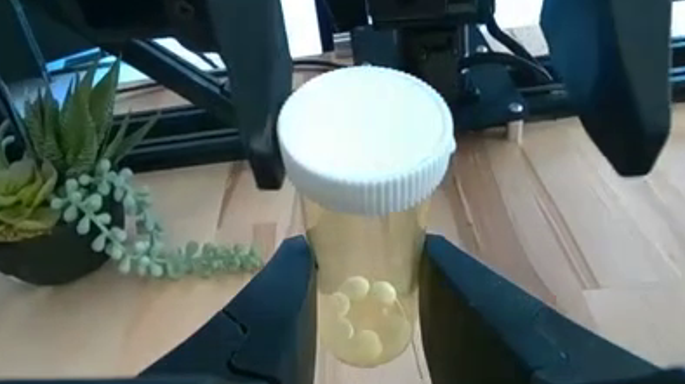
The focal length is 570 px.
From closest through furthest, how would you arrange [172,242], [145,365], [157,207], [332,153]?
[332,153]
[145,365]
[172,242]
[157,207]

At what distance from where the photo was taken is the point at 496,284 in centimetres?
8.5

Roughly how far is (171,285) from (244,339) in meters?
0.31

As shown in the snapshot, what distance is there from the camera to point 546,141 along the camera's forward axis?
0.43 metres

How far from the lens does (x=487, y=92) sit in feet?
1.46

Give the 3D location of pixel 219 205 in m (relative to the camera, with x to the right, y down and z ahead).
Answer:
(-0.092, 0.010, 0.420)

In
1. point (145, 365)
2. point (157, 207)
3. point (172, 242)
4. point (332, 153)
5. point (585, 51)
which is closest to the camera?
point (332, 153)

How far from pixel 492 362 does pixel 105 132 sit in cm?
33.9

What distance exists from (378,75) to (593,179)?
0.34 metres

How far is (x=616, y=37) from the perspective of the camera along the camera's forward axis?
0.10 meters

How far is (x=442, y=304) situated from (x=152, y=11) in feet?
0.35

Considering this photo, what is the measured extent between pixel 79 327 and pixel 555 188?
32.1 cm

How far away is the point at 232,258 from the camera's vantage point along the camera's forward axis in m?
0.36

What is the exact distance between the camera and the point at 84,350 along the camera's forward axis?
327 mm

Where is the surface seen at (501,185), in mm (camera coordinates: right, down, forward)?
(111, -5, 400)

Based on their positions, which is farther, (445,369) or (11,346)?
(11,346)

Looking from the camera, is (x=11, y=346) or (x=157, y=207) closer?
(x=11, y=346)

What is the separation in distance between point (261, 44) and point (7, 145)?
36.7 cm

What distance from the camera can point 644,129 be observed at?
94mm

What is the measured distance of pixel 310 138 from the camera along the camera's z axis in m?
0.08

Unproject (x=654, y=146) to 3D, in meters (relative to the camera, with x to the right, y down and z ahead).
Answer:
(0.051, -0.007, 0.094)

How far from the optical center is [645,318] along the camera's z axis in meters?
0.30
